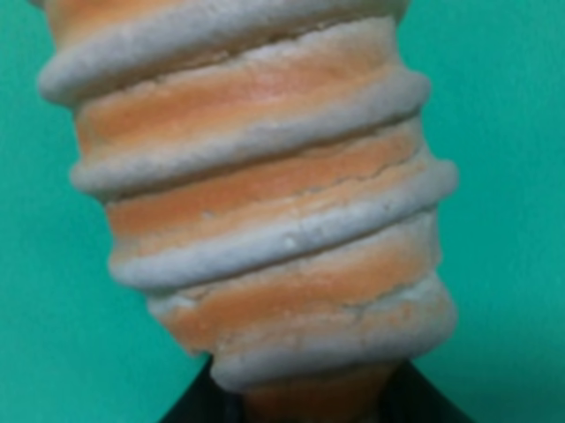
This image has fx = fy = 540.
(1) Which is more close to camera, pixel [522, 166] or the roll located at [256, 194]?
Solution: The roll located at [256, 194] is closer to the camera.
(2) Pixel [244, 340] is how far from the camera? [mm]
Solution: Its depth is about 78 mm.
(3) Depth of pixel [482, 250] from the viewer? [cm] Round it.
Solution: Around 12 cm.
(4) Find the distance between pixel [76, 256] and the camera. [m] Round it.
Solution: Somewhere near 0.11 m.
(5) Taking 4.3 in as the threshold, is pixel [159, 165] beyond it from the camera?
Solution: no
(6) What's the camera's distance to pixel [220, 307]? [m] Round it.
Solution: It's roughly 0.08 m from the lens.
